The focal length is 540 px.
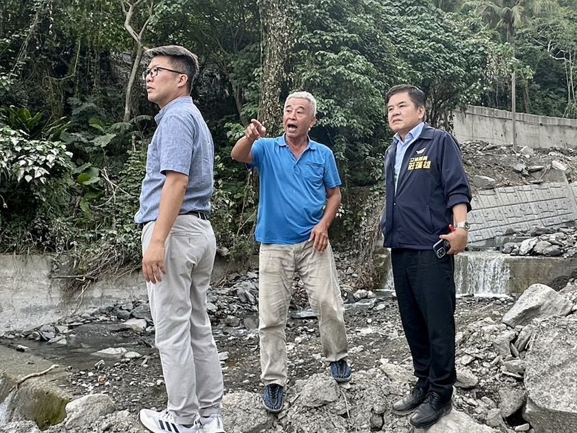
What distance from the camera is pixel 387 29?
15754mm

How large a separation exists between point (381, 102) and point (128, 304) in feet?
24.3

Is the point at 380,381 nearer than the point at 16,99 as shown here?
Yes

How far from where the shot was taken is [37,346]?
772 centimetres

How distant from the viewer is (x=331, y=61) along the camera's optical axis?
12139mm

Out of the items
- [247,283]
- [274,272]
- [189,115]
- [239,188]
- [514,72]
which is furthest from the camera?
[514,72]

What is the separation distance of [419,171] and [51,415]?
13.9 feet

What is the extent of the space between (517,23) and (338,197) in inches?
1225

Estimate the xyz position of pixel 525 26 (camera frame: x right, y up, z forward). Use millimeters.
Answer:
(14025, 11225, 30737)

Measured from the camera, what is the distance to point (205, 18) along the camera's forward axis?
13195 millimetres

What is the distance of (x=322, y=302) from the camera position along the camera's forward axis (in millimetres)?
3221

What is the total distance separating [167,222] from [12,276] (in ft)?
23.5

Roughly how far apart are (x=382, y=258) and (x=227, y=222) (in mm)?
3176

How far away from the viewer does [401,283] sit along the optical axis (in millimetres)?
2958

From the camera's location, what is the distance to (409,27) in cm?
1644

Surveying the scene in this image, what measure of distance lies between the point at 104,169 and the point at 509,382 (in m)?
8.99

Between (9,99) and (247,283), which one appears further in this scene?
(9,99)

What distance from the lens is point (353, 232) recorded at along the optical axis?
12.5 meters

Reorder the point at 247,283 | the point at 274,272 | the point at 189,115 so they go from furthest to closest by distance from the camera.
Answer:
the point at 247,283, the point at 274,272, the point at 189,115

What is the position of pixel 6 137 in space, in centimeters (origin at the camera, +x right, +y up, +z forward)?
(-446, 127, 890)

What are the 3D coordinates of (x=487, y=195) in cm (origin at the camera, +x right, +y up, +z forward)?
(503, 55, 1331)

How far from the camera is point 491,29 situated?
28.9m

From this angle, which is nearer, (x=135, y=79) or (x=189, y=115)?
(x=189, y=115)
